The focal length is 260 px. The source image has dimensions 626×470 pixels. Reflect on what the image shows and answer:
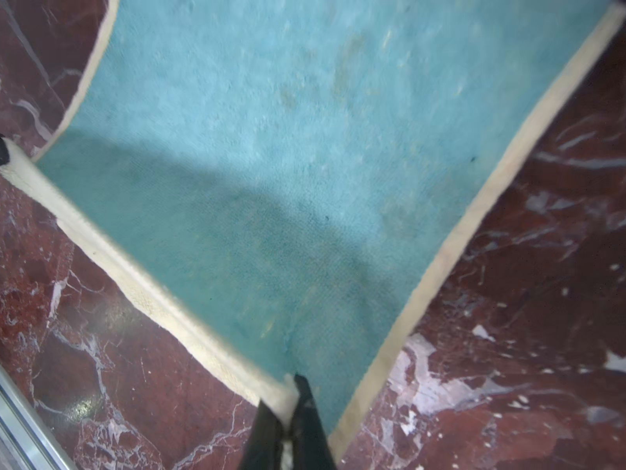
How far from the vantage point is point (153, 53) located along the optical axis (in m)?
0.160

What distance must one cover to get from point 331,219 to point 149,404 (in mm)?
192

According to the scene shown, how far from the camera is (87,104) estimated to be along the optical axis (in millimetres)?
167

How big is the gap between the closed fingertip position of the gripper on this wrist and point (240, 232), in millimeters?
81

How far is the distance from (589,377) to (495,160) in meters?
0.095

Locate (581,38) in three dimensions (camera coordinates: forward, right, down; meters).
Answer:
(0.120, 0.106, -0.073)

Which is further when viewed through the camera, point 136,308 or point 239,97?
point 136,308

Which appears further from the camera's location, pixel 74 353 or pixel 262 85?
pixel 74 353

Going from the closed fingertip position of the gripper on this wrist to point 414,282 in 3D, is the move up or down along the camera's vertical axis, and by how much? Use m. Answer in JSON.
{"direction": "up", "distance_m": 0.030}

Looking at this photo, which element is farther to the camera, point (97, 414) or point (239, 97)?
point (97, 414)

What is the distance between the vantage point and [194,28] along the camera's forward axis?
6.09 inches

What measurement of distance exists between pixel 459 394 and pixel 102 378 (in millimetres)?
255

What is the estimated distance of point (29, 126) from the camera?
0.209 m

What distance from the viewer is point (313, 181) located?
14.2cm

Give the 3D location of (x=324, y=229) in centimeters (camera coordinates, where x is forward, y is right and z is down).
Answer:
(14.0, 0.5, -0.2)

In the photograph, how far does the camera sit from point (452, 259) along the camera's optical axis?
0.435ft

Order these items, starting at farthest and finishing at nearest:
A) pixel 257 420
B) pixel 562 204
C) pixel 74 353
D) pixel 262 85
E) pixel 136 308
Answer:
pixel 74 353 → pixel 136 308 → pixel 262 85 → pixel 562 204 → pixel 257 420

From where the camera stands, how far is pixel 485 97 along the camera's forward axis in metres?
0.127

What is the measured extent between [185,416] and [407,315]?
0.169 meters

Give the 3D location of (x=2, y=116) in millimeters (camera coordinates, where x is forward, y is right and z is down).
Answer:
(218, -293, -105)

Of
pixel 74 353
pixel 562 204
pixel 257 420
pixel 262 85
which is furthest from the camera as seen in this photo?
pixel 74 353

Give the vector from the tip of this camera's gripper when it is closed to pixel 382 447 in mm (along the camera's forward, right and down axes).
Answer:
(56, 49, 58)

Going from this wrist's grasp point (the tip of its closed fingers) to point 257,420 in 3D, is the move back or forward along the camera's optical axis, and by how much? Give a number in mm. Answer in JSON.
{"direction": "back", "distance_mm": 23}

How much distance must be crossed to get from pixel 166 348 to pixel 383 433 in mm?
150

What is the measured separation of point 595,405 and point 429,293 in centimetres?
7.8

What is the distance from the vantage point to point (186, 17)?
156mm

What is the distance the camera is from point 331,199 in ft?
0.459
